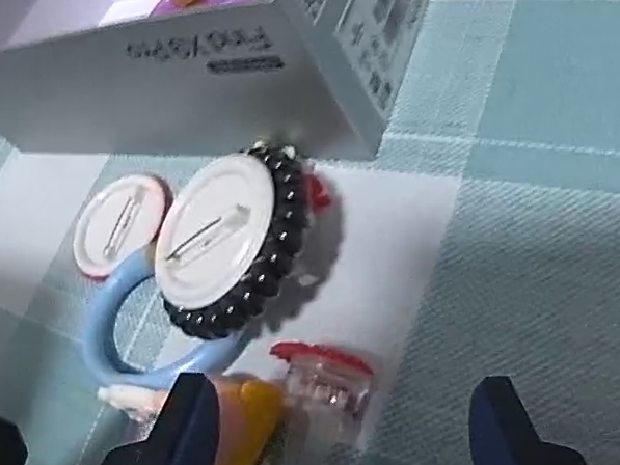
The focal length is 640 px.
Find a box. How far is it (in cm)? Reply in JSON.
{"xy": [61, 59], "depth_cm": 18.3}
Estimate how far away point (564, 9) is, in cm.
18.4
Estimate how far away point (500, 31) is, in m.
0.190
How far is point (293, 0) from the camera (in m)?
0.140
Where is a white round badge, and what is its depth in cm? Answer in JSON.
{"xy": [217, 223], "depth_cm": 15.8}
